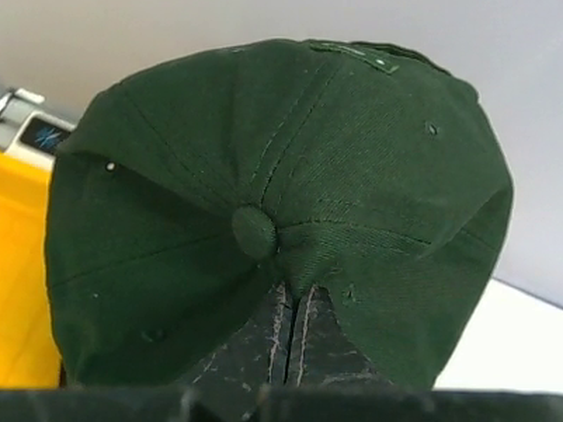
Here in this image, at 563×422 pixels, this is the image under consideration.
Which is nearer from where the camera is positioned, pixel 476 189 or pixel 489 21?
pixel 476 189

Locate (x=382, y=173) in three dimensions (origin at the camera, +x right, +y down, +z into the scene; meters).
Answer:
(0.028, -0.010, 0.152)

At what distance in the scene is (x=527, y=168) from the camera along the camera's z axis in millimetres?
440

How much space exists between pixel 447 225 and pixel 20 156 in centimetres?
45.4

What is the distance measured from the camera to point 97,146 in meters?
0.168

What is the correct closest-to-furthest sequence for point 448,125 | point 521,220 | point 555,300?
point 448,125 < point 521,220 < point 555,300

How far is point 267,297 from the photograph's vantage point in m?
0.131

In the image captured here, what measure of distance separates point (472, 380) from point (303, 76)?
19.36 inches

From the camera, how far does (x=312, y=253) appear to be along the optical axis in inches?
5.39

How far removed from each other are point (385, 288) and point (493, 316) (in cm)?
49.2

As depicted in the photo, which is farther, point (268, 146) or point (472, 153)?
point (472, 153)

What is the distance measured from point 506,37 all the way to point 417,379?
25.1cm

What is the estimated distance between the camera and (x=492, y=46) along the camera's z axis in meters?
0.349

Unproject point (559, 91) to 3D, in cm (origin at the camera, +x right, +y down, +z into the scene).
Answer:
(18.8, -8.1, 36.2)

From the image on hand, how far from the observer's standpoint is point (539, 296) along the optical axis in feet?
2.048

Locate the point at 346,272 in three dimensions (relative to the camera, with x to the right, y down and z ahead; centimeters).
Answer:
(1.7, 1.6, 14.5)

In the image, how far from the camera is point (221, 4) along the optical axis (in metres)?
0.390

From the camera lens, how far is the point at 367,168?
15.0 centimetres

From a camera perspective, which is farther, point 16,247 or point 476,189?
point 16,247

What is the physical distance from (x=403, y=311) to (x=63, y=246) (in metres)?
0.106

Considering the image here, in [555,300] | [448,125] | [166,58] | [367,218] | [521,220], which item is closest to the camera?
[367,218]

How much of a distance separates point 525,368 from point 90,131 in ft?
1.833

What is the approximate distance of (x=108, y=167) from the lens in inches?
6.90
